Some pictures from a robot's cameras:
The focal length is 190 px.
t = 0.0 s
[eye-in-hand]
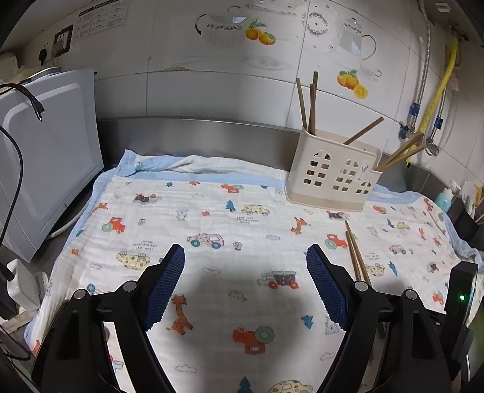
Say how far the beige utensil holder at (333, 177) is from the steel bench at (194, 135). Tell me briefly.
Around 0.301 m, point to point.

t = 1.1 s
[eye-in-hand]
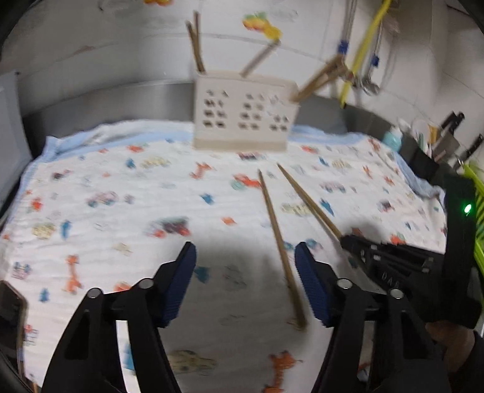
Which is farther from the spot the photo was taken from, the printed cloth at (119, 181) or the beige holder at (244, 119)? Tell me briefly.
The beige holder is deeper.

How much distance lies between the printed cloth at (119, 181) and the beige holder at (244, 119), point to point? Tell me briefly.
Roughly 0.232 m in a straight line.

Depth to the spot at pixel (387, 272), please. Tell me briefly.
Its depth is about 0.109 m.

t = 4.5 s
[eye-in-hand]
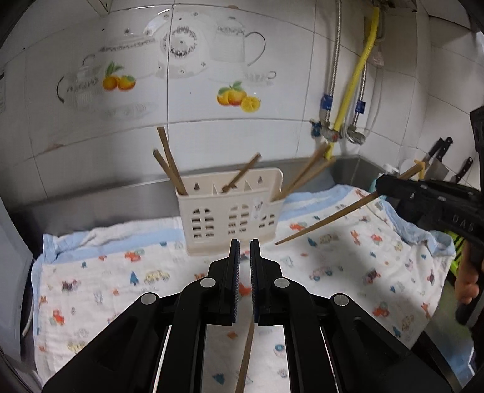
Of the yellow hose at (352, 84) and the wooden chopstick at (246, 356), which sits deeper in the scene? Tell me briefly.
The yellow hose is deeper.

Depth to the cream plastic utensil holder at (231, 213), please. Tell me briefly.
Somewhere near 0.320 m.

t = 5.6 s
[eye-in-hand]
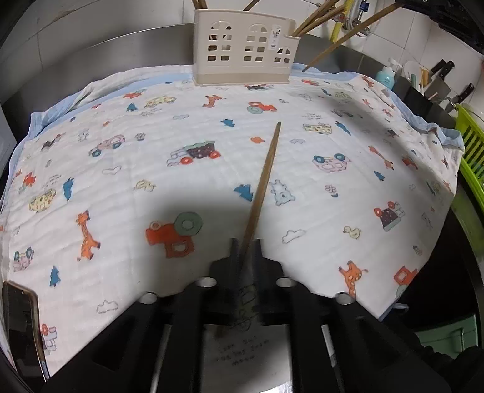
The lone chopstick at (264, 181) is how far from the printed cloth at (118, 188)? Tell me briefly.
Estimated: 0.139 m.

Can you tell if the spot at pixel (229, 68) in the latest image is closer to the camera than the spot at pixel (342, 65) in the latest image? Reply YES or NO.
YES.

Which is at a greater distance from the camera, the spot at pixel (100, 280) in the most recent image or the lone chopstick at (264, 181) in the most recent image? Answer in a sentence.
The lone chopstick at (264, 181) in the most recent image is further.

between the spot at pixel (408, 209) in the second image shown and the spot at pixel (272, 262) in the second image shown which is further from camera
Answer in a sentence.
The spot at pixel (408, 209) in the second image shown is the farther one.

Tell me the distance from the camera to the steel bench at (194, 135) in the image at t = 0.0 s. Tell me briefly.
I'd estimate 0.398 m.

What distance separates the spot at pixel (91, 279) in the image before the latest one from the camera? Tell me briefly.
0.263 m or so.

